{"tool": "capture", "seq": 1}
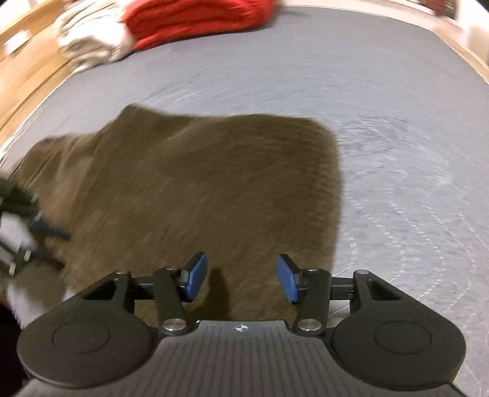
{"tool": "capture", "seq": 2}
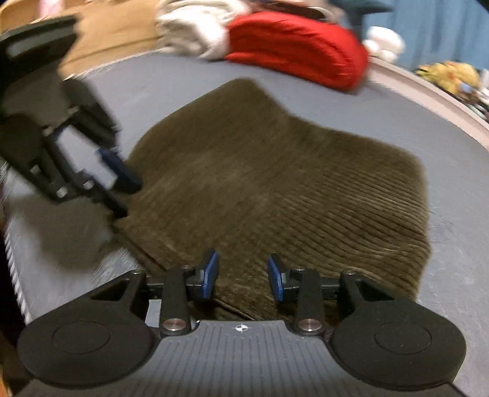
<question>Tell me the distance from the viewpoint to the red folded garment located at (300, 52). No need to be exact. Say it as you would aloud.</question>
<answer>seven hundred eight millimetres</answer>
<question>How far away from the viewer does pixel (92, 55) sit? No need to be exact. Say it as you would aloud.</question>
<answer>eight hundred fifty-four millimetres</answer>
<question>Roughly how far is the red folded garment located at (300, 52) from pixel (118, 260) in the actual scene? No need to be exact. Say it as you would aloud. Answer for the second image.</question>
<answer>eight hundred seventy-eight millimetres</answer>
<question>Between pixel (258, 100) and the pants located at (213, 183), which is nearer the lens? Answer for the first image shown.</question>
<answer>the pants located at (213, 183)</answer>
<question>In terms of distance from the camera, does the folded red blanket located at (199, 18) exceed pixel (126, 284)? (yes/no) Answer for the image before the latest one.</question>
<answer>yes</answer>
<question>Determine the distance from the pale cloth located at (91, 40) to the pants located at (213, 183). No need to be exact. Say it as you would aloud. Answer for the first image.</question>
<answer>one thousand one hundred fifty millimetres</answer>
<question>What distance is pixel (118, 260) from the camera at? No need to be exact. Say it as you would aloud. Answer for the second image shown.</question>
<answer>one hundred ninety-nine millimetres</answer>
